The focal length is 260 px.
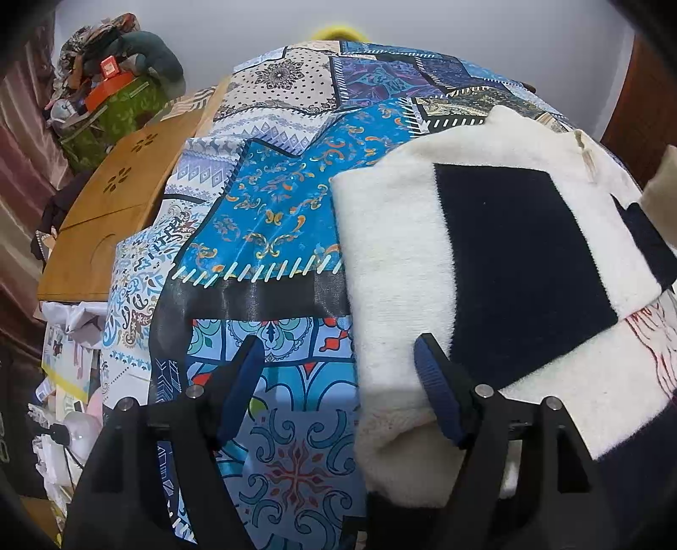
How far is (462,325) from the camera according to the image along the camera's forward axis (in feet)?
0.347

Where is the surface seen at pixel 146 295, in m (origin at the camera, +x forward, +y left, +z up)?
(0.163, 0.151, -0.017)

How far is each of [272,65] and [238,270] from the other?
502 millimetres

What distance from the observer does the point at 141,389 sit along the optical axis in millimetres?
138

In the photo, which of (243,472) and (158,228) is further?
(158,228)

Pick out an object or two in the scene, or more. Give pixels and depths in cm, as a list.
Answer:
- patchwork bedspread (271, 220): 18.7 cm

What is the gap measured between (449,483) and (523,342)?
0.068 meters

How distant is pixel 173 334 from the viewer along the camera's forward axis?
155 mm

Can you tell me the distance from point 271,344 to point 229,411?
0.086 m

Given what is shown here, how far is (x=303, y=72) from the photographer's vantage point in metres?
0.399

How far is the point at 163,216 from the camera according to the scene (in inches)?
9.79

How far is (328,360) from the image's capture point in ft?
0.445

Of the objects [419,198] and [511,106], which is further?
[511,106]

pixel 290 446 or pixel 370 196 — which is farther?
pixel 370 196

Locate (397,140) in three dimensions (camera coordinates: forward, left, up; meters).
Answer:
(0.221, -0.056, 0.127)

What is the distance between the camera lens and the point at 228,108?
1.183 feet

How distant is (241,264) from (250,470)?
13.6cm

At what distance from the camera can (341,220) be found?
0.505 ft
